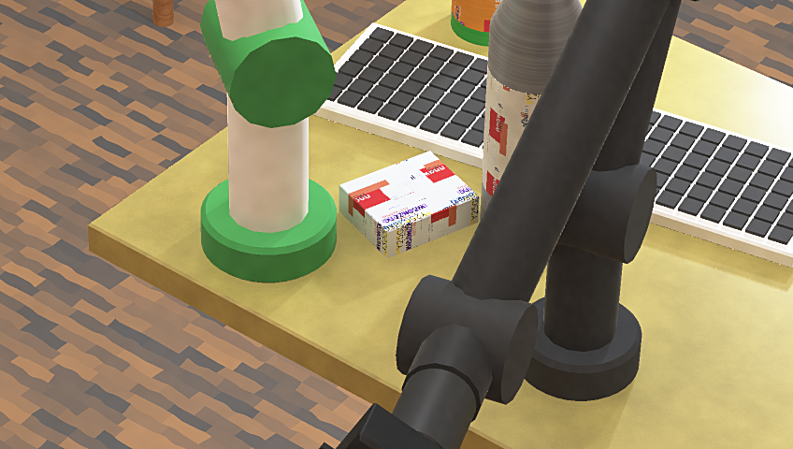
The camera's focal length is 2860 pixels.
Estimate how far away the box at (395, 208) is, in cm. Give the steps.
Physical size ≈ 9.2 cm
Edge pixels: (354, 225), (462, 182)
Size in the image = √((462 − 354)² + (225 − 182)²) = 116 px
Depth = focal length × physical size / size in the image = 2860 × 9.2 / 116 = 226.8 cm
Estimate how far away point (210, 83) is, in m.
3.759
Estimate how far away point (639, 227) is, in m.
2.035
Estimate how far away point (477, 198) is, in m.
2.247
